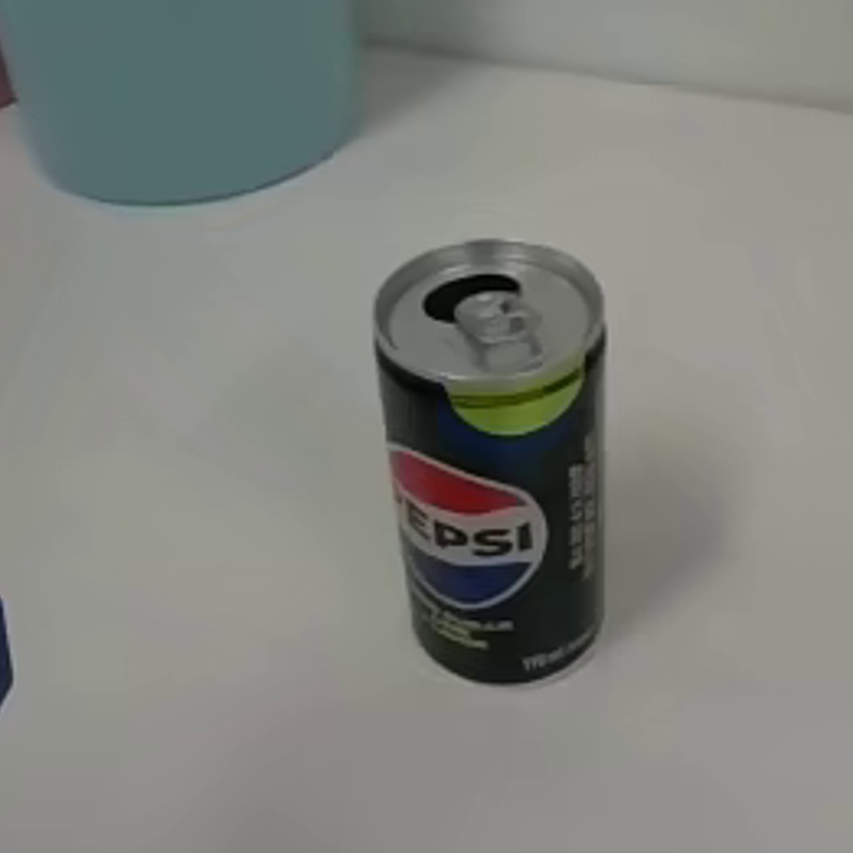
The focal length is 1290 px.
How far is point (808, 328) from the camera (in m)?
0.43
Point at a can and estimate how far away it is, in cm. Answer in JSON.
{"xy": [491, 390], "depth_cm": 27.0}
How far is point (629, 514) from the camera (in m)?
0.37
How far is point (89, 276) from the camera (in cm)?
49.3
